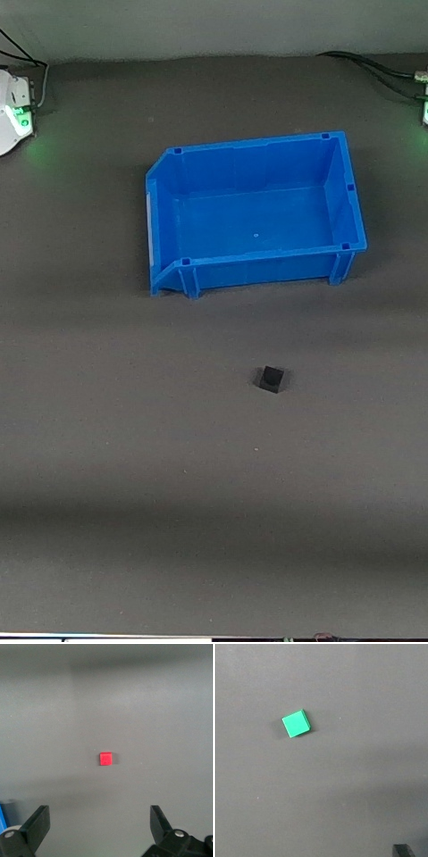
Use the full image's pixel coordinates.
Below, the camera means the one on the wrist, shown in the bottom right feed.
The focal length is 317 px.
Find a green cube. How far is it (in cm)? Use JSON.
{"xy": [295, 723], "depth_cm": 55.1}
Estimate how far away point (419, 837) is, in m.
0.60
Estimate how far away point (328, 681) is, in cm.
54.4
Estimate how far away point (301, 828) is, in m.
0.60
